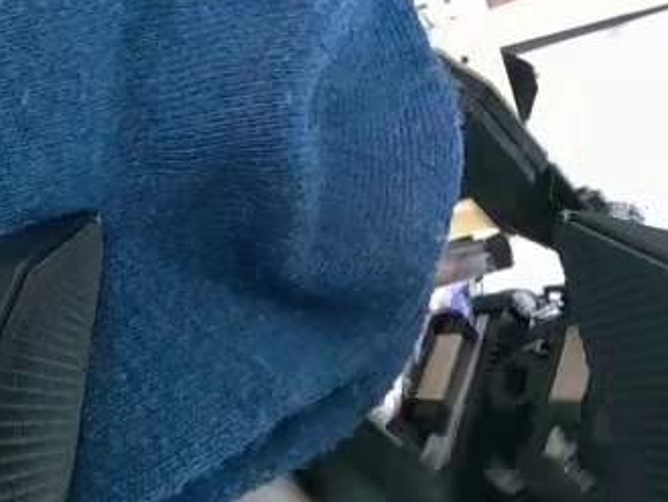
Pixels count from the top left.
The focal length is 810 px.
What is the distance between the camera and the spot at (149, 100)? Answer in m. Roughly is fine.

0.10 m.

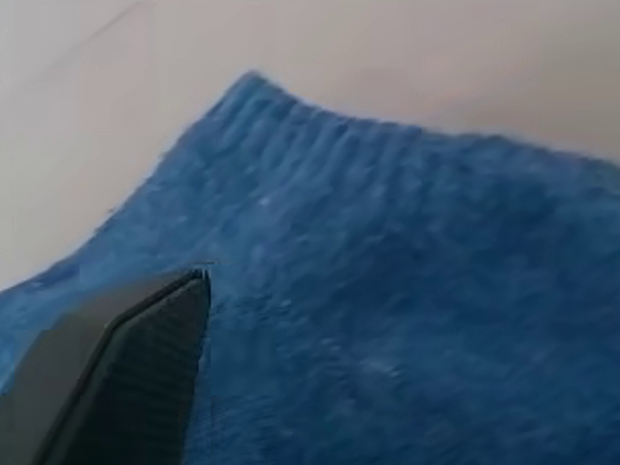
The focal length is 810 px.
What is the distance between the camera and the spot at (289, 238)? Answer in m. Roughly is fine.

0.11 m.

